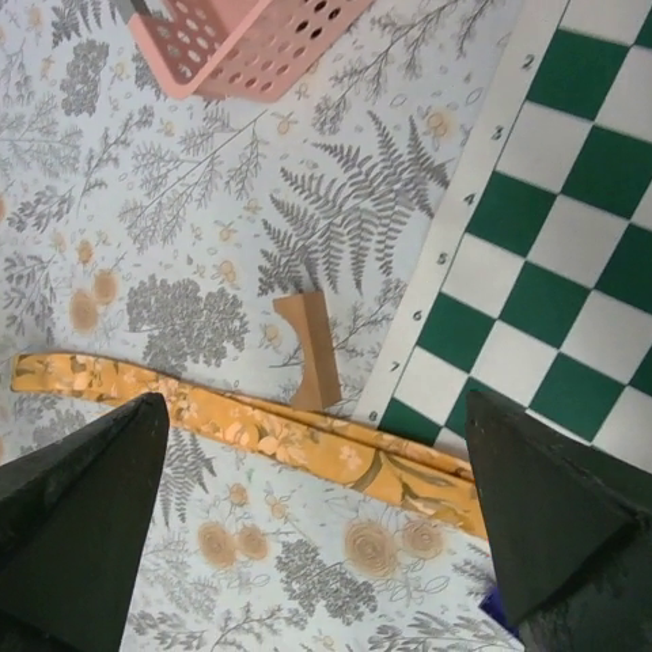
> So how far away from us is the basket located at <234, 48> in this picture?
approximately 30.8 cm
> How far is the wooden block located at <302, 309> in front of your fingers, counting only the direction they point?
approximately 16.9 cm
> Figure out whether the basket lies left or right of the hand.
left
